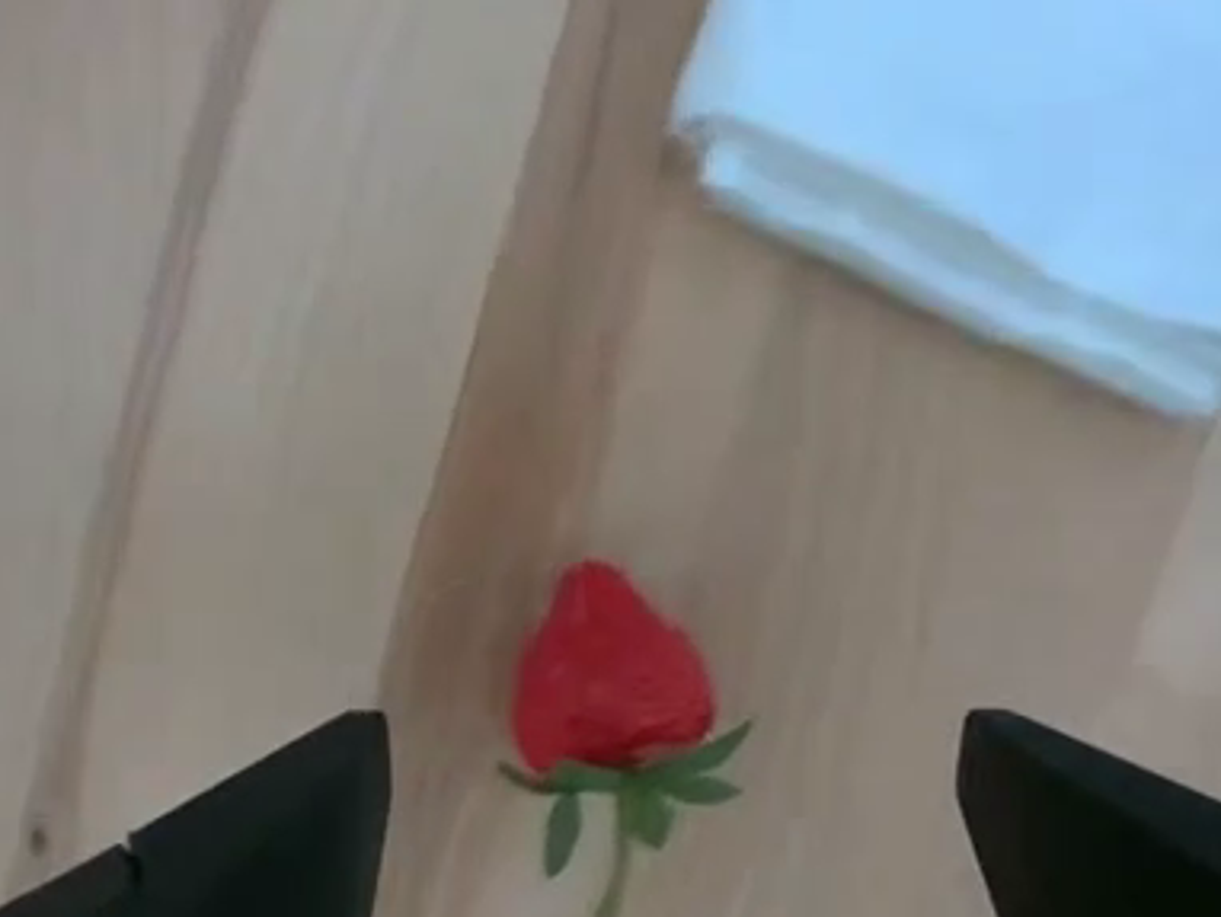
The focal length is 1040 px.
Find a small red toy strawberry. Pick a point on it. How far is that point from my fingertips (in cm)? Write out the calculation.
Where the fingertips would meet: pixel (685, 767), depth ≈ 11.0 cm
Small red toy strawberry: pixel (615, 698), depth ≈ 15.0 cm
Ahead = object depth - fingertip depth = 15.0 - 11.0 = 4.0 cm
Right of the fingertips ≈ -0.6 cm
Down from the fingertips ≈ -0.3 cm
Straight-line distance = √(ahead² + right² + down²) = √(4.0² + (-0.6)² + (-0.3)²) = 4.1 cm
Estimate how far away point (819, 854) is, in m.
0.194
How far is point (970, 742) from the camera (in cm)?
10.7
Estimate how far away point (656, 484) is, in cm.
17.3
